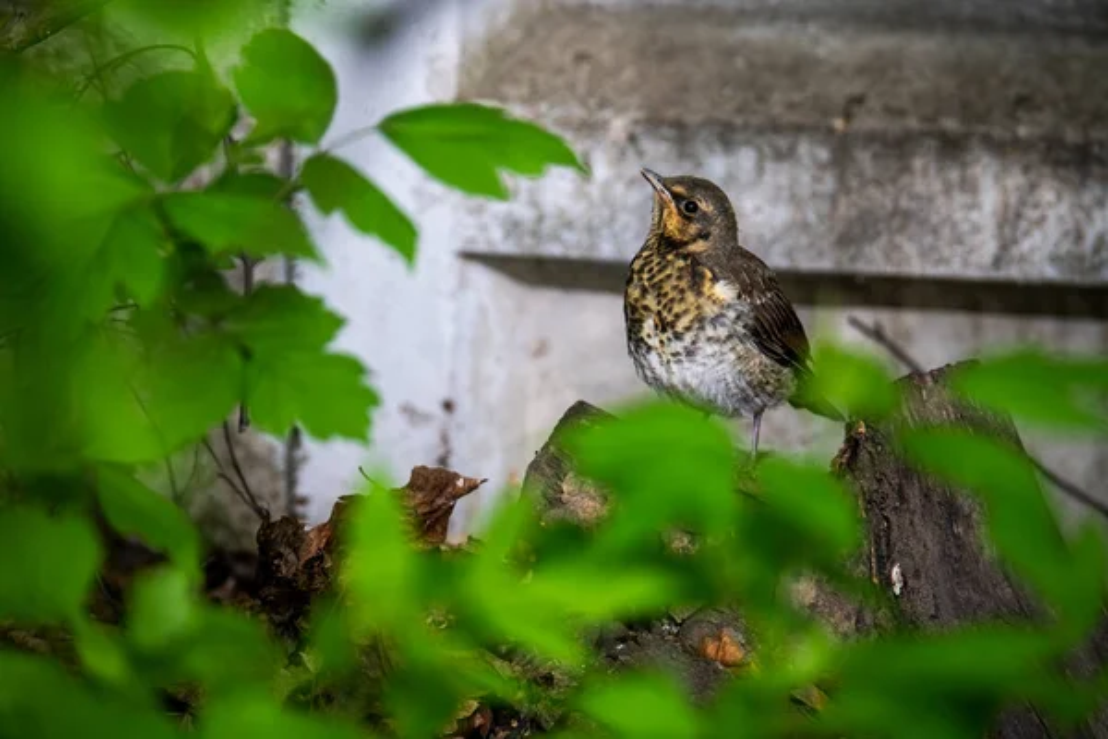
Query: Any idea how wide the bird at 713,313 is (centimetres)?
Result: About 7.6 centimetres
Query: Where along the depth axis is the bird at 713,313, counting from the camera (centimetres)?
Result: About 114.4 centimetres
